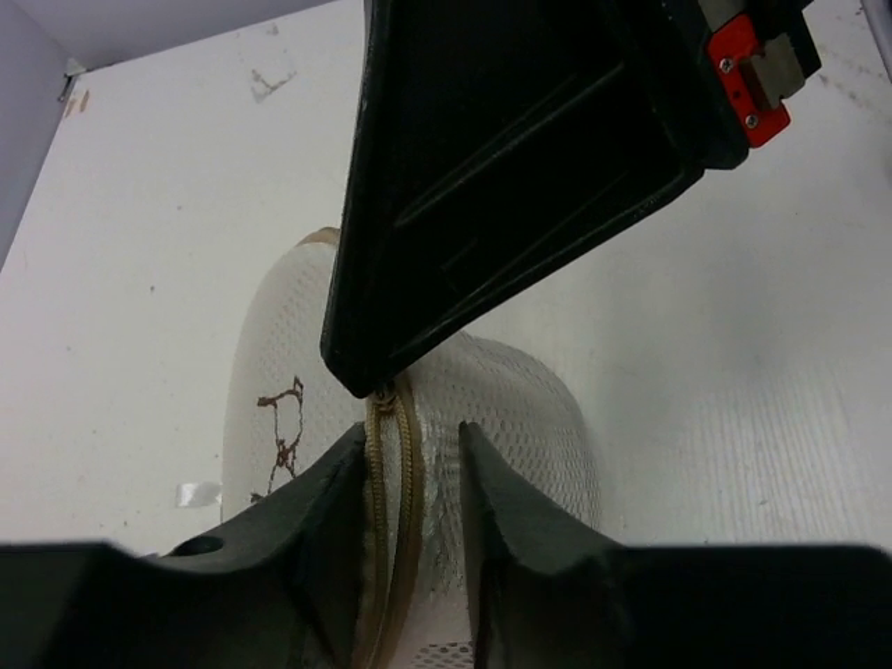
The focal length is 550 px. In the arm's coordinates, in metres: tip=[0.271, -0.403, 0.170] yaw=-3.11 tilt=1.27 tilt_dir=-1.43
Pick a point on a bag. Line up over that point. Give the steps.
Bag: pixel (289, 410)
Where the gripper would land: (424, 428)
Error right in the image ≈ -0.065 m
Error up in the image ≈ 0.019 m
Image right, in the arm's axes = (cos(yaw), sin(yaw)) = (cos(-3.11), sin(-3.11)) = (-1.000, -0.032)
Image up, in the arm's axes = (-sin(yaw), cos(yaw)) = (0.032, -1.000)
Move = error right · image right + error up · image up = -0.065 · (-1.000, -0.032) + 0.019 · (0.032, -1.000) = (0.066, -0.017) m
Target = tip + move = (0.271, -0.403) + (0.066, -0.017) = (0.337, -0.420) m
Length of the move = √(0.066² + (-0.017)²) = 0.068 m
Already lined up (within 0.02 m)? 0.068 ≥ 0.02, so no
